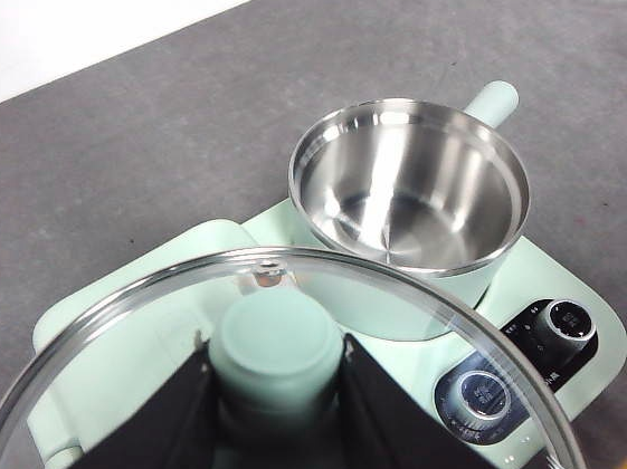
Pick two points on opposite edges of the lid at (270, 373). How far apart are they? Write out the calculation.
Real size ~ 14.7 cm
Opposite edges: (20, 375), (536, 371)
Size in pixels = sqrt((536 - 20)**2 + (375 - 371)**2) = 516 px
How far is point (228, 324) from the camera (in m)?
0.108
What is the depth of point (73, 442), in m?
0.301
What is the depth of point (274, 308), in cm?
11.2
